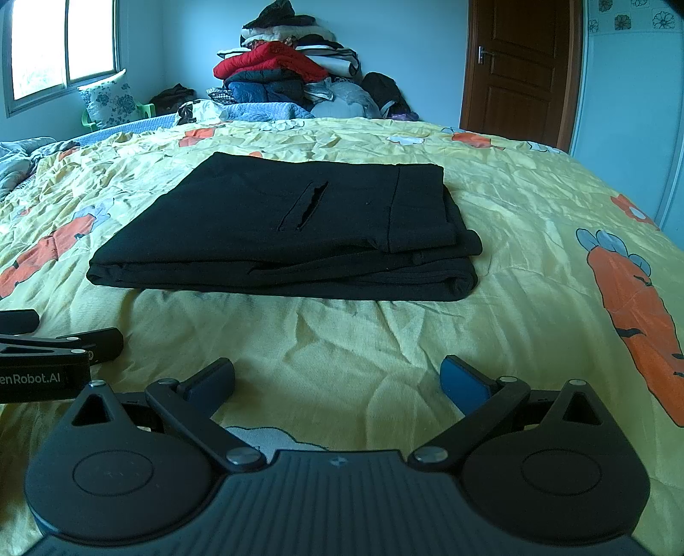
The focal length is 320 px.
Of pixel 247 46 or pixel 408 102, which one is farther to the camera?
pixel 408 102

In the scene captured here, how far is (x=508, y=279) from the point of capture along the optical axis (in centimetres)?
19.9

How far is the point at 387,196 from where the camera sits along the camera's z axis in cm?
24.4

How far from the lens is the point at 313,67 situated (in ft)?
5.420

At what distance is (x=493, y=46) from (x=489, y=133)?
2.285 ft

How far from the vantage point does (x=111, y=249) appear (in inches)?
7.65

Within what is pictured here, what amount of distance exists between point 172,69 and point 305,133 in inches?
107.46

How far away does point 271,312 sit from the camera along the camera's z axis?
18.0 centimetres

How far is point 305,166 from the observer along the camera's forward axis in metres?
0.299

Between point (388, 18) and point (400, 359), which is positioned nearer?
point (400, 359)

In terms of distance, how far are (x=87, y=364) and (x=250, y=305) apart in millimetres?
101

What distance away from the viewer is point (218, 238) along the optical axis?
19.8 cm

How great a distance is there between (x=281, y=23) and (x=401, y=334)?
2204 mm

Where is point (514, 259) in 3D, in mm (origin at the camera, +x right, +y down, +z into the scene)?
(132, -23, 218)

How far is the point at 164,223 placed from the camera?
8.83 inches

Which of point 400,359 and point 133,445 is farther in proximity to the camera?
point 400,359

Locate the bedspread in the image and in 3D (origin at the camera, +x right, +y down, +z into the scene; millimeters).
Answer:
[535, 205], at (219, -93, 305)

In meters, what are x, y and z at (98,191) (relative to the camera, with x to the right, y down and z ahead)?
(-0.369, -0.148, 0.369)
